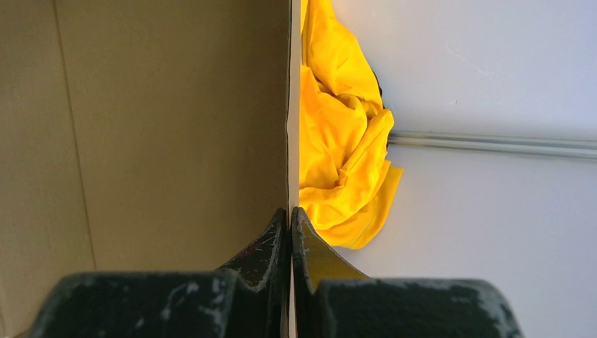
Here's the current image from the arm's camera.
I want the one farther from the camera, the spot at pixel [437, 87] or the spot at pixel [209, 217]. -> The spot at pixel [437, 87].
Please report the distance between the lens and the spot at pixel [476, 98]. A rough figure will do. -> 0.59 metres.
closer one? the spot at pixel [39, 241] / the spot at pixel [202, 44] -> The spot at pixel [202, 44].
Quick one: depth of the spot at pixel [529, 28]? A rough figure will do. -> 0.45 metres.
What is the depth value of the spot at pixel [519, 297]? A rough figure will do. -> 0.51 metres.
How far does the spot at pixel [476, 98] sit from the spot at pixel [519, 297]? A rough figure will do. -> 0.36 metres.
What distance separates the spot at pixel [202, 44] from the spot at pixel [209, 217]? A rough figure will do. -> 0.11 metres.
